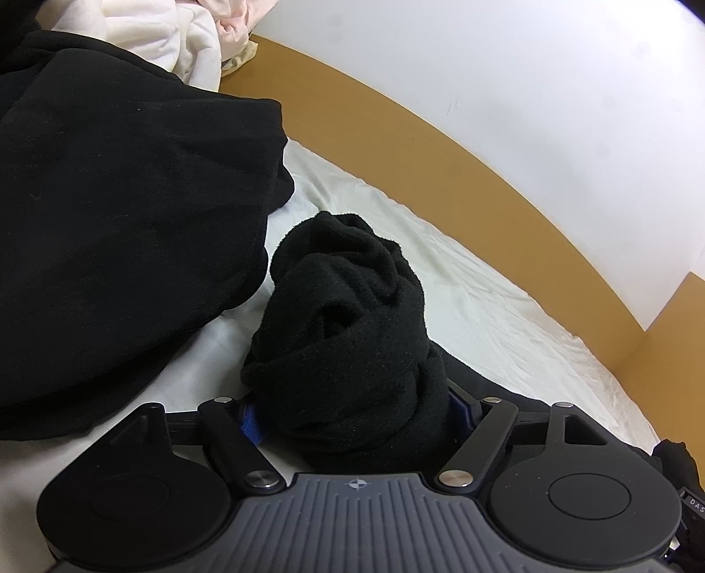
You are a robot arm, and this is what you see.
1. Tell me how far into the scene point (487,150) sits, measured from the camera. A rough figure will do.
About 79 centimetres
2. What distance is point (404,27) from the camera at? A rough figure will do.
About 66 centimetres
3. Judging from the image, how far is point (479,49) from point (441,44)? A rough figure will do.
About 11 centimetres
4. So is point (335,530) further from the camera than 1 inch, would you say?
Yep
